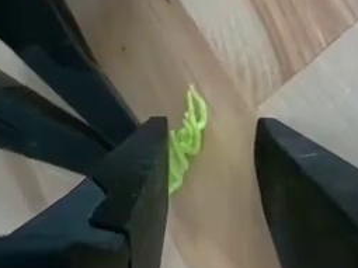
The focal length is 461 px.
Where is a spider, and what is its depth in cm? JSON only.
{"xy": [188, 142], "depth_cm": 12.6}
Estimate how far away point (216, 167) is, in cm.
12.0
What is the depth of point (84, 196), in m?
0.068
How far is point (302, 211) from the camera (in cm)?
8.0
